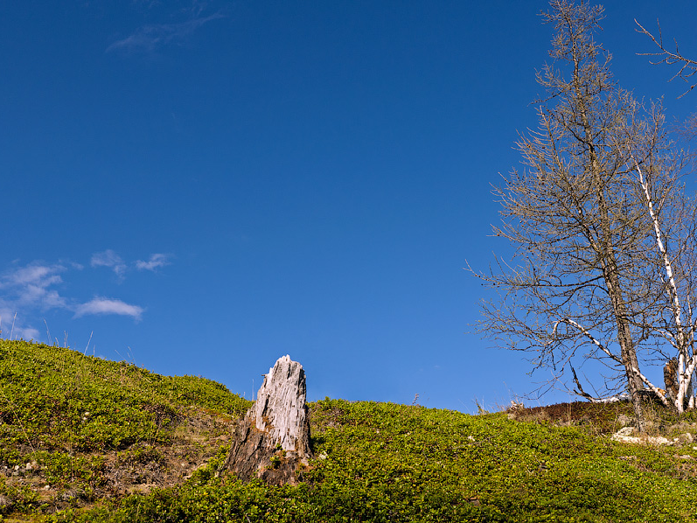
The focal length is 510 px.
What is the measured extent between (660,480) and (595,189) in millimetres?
7930

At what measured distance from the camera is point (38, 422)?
28.6ft

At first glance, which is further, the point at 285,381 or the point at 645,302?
the point at 645,302

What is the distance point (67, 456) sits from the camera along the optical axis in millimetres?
7863

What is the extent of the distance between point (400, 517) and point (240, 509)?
6.57 feet

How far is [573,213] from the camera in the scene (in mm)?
13455

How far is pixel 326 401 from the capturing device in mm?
11617

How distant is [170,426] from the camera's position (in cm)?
1005

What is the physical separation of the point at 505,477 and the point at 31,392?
849cm

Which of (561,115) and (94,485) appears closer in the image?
(94,485)

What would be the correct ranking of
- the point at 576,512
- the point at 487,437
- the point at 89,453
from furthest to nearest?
the point at 487,437, the point at 89,453, the point at 576,512

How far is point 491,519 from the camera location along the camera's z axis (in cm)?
641

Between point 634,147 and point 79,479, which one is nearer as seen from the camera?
point 79,479

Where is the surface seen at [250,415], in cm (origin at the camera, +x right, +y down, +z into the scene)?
(-160, 252, 839)

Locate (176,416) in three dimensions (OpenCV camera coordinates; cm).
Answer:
(-351, 317, 1053)

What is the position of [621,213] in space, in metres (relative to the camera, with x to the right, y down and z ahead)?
(7.50, -1.31, 13.85)

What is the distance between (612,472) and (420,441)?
10.7 ft

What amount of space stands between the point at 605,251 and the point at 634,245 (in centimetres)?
80

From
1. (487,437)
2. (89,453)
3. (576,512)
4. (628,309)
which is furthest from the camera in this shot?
(628,309)

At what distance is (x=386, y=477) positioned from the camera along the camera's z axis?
298 inches

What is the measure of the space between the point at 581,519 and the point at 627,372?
25.1 feet

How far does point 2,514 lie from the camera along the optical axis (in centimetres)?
643

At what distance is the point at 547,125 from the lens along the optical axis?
1387cm
